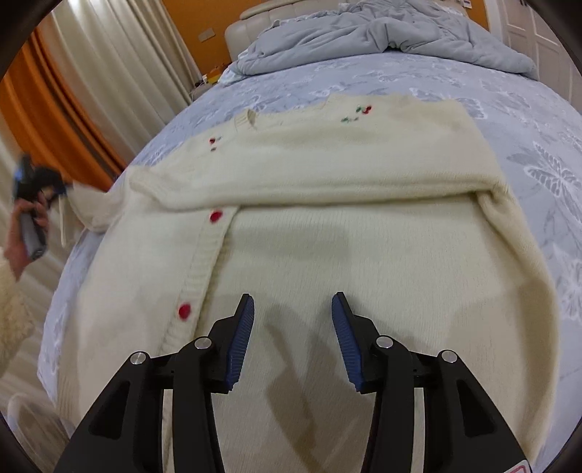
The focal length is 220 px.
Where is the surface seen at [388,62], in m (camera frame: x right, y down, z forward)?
(0.286, -0.539, 0.459)

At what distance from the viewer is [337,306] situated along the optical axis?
10.9 cm

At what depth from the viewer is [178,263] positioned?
179mm

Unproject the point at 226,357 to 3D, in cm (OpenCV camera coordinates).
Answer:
(-2.4, 4.2, 7.4)

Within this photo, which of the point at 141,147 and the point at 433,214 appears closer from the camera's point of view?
the point at 433,214

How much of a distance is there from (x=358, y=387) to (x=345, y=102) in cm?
36.2

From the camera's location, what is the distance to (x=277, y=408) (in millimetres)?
98

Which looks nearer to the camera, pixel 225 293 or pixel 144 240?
pixel 225 293

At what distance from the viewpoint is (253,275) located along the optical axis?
0.150 metres

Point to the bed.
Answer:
[546, 145]

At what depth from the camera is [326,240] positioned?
151 mm

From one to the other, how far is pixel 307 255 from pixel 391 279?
0.056 metres

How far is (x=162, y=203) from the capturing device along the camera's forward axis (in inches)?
9.55

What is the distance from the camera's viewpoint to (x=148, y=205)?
275 mm

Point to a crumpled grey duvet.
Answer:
[382,36]

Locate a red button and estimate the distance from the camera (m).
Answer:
(184, 309), 0.148 m

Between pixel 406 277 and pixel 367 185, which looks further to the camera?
pixel 367 185

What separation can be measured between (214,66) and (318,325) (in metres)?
2.308

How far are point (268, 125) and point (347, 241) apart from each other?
27.4 cm

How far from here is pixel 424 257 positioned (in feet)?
0.402
